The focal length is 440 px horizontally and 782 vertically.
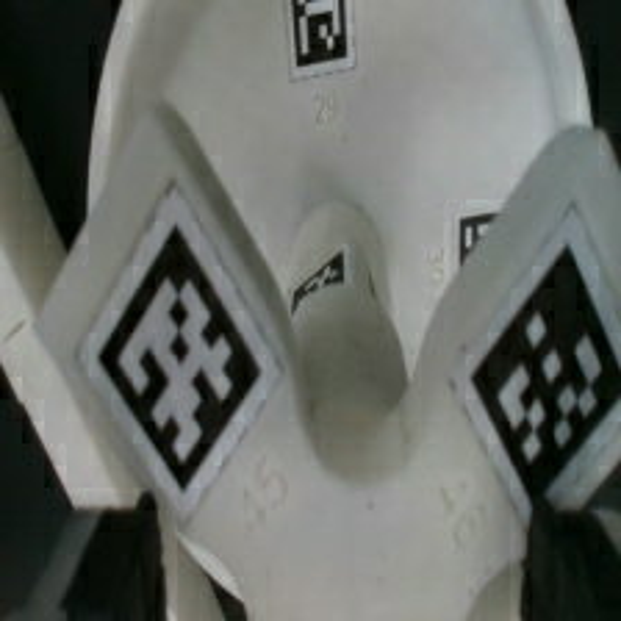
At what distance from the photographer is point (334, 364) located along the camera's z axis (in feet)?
0.362

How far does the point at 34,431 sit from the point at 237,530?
0.602 ft

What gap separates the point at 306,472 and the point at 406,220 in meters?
0.120

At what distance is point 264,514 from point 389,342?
55 mm

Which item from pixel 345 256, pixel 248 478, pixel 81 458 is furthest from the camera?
pixel 81 458

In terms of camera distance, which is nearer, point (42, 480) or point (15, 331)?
point (15, 331)

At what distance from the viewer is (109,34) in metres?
0.177

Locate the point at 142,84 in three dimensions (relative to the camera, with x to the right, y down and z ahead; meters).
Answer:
(-0.070, -0.050, 0.178)

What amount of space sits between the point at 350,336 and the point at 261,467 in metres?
0.043

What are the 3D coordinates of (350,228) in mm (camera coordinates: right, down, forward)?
(14, -17, 173)

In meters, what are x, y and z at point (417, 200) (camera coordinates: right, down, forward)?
(0.044, -0.025, 0.187)

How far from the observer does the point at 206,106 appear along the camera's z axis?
181 mm

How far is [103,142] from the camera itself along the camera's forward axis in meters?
0.174

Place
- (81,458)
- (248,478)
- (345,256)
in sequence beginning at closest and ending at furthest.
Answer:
(248,478)
(345,256)
(81,458)

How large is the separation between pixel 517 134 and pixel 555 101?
15mm

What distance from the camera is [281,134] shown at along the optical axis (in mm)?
183

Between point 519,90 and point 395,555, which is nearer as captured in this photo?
point 395,555

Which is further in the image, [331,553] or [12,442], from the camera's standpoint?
[12,442]

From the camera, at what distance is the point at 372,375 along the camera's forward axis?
11.0 cm

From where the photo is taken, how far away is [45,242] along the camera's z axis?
0.609 feet

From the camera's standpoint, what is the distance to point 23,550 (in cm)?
23.7

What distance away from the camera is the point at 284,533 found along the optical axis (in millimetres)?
86
